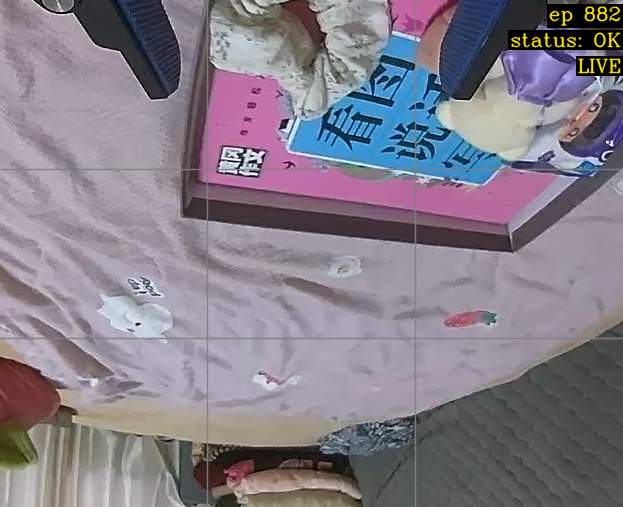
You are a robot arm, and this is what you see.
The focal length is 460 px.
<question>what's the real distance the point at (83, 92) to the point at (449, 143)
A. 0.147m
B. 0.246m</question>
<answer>B. 0.246m</answer>
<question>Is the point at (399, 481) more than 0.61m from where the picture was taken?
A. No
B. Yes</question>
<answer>B. Yes</answer>
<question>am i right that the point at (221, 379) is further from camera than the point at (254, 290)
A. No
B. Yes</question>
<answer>B. Yes</answer>
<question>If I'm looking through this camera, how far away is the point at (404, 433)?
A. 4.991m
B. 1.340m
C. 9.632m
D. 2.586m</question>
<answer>B. 1.340m</answer>
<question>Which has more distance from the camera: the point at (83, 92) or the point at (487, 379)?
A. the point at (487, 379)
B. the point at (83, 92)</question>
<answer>A. the point at (487, 379)</answer>
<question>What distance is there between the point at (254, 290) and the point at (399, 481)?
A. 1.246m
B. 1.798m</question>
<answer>A. 1.246m</answer>
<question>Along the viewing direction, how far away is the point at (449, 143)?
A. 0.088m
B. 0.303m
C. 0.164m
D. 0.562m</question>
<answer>B. 0.303m</answer>
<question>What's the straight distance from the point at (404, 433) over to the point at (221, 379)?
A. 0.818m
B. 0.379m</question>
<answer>A. 0.818m</answer>
